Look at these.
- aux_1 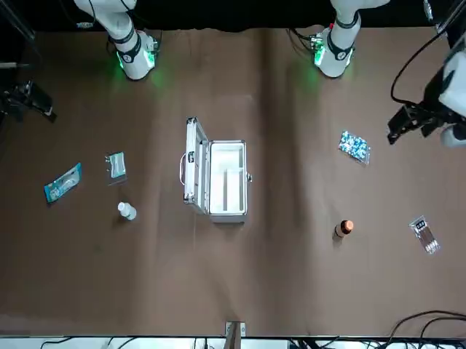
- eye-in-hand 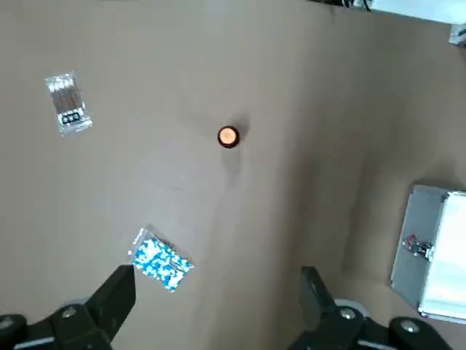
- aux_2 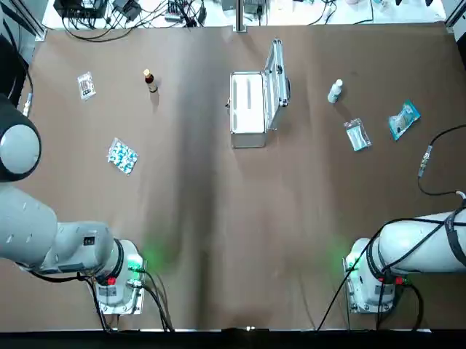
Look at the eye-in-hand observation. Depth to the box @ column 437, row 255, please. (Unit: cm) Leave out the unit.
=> 52.0
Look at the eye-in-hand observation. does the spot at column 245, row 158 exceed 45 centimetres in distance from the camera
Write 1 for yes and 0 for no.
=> 1
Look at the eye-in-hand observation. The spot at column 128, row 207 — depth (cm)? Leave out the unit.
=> 65.1
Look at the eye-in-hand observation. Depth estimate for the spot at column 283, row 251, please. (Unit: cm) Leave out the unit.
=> 65.4
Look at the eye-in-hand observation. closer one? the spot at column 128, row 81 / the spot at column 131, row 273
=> spot at column 131, row 273
